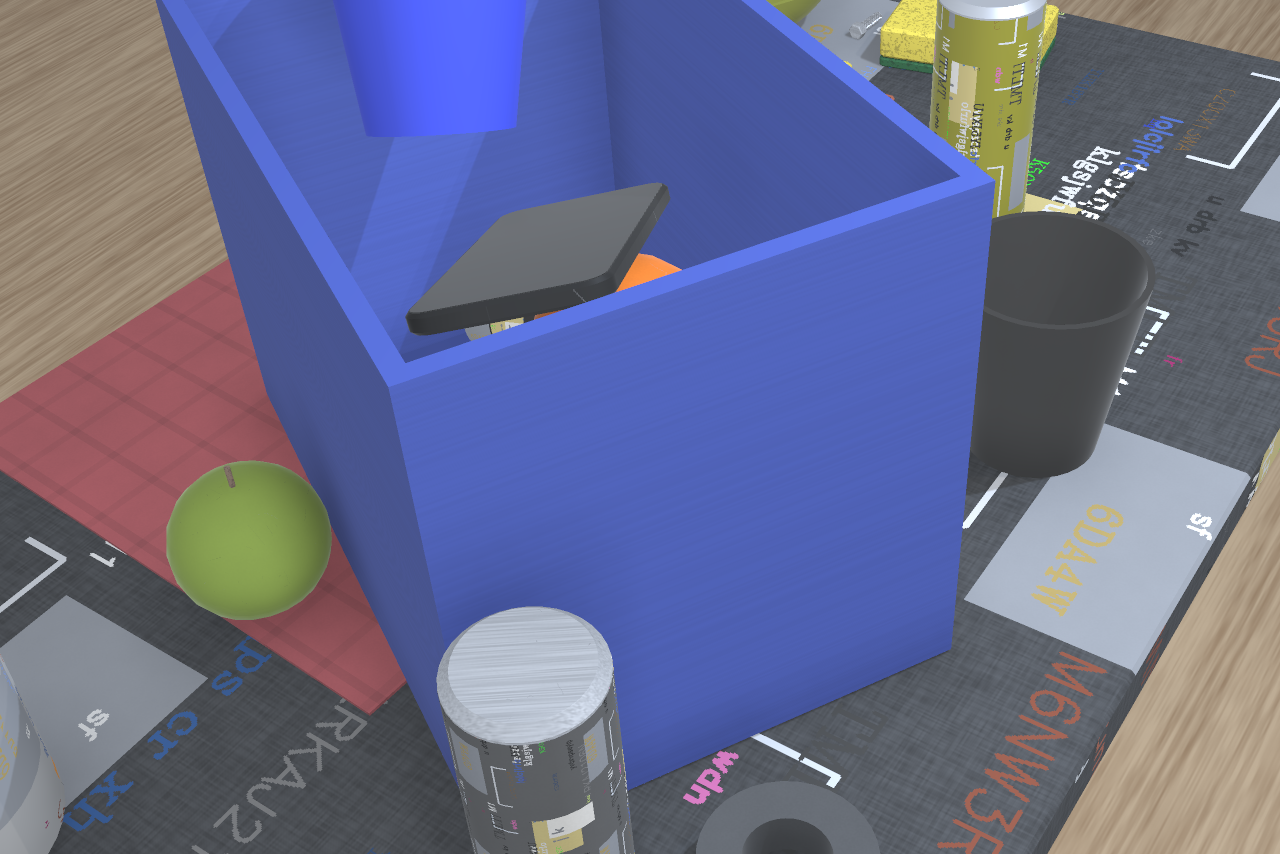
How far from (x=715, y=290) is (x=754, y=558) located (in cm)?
11.9

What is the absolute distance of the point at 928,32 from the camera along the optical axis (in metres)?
0.979

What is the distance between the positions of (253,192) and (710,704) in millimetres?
249

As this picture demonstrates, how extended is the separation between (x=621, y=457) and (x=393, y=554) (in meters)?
0.102

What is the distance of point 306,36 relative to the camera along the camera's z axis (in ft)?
2.248

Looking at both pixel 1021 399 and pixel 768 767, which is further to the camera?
pixel 1021 399

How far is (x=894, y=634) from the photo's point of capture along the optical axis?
0.618m

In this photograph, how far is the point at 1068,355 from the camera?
0.655 m

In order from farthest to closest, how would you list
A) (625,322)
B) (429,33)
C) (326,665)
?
(326,665) → (429,33) → (625,322)

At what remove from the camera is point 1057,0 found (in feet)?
8.040

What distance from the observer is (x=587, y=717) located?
1.525 ft

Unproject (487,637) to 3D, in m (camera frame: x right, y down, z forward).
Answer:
(-0.046, 0.064, 0.485)

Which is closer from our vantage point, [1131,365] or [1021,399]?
[1021,399]

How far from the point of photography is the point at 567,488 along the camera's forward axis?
493 millimetres

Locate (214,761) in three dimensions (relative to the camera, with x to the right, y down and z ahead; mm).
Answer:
(-166, 131, 625)

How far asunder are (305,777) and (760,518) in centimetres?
21.2

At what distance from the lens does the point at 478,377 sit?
17.79 inches
